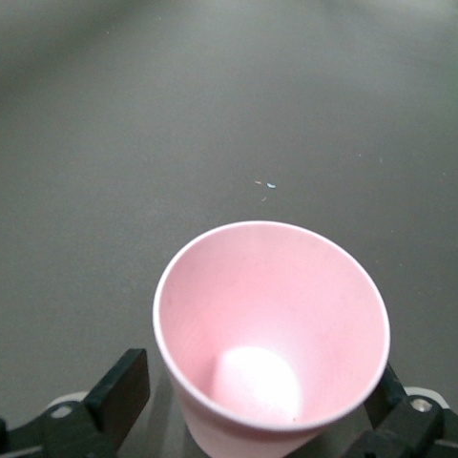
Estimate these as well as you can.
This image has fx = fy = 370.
how far do my fingers have to go to hit the pink cup at [272, 329], each way
A rough figure will do.
Right: 0.01m; up: 0.02m; forward: 0.01m
